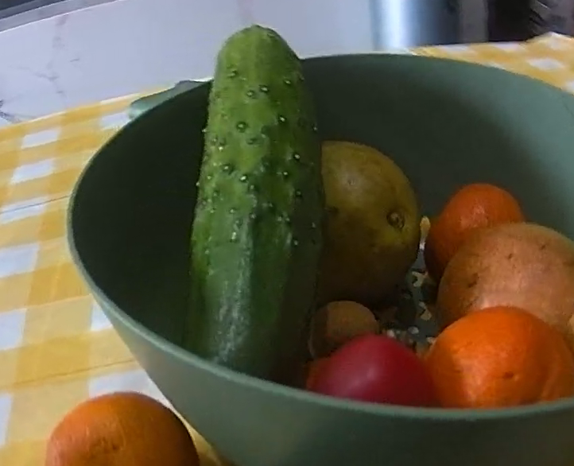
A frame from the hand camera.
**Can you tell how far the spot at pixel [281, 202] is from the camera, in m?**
0.158 meters

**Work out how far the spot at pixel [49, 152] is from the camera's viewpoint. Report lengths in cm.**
39.8 centimeters

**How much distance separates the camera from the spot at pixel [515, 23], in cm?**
182.3 centimeters

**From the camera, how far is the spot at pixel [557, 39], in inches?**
22.3 inches

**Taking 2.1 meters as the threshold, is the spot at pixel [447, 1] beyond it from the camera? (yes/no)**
no

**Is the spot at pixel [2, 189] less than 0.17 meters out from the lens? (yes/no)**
no

